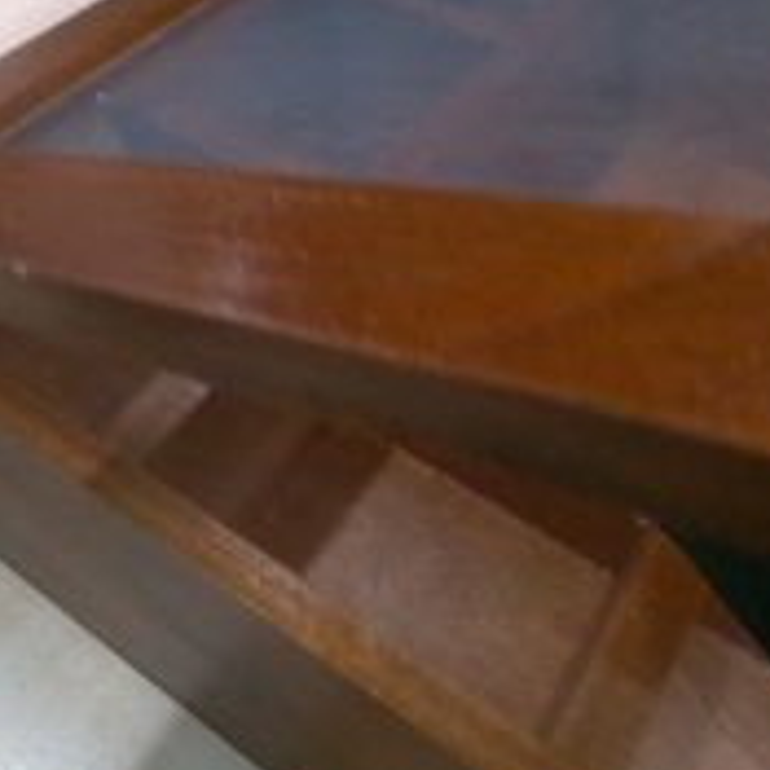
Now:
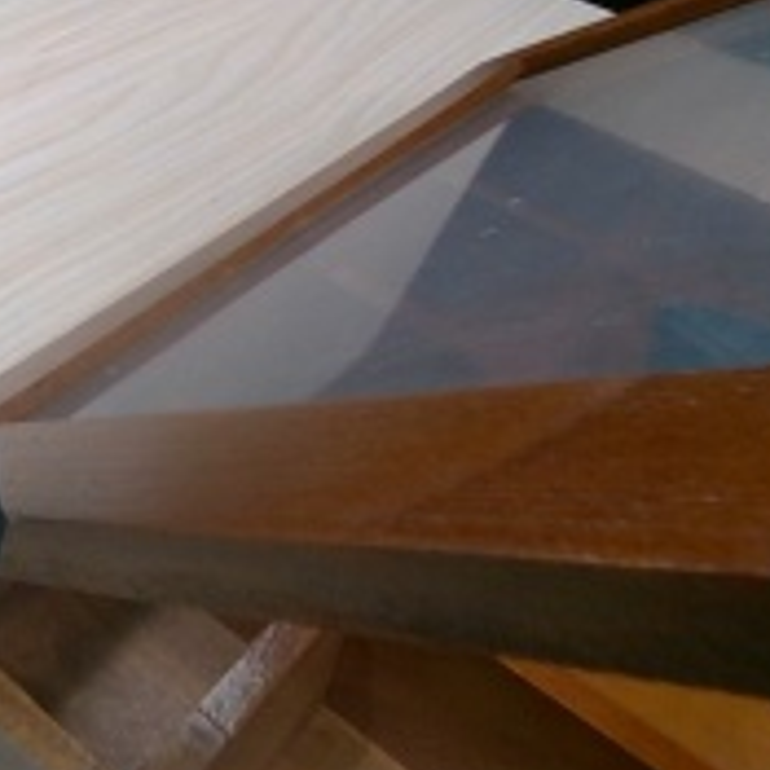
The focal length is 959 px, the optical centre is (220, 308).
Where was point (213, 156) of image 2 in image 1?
out of view
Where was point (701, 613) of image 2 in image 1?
on the gripper
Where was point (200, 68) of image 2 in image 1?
out of view
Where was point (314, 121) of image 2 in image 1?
out of view
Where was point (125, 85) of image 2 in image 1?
out of view
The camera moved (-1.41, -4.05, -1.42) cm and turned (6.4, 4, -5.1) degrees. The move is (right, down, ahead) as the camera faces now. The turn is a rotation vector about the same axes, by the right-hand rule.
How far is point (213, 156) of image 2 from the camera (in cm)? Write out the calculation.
In image 1: out of view, so can't triangulate
Estimated depth: about 36.8 cm
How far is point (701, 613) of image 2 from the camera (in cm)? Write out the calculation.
In image 1: it moves with the camera, so can't triangulate
Estimated depth: about 5.6 cm
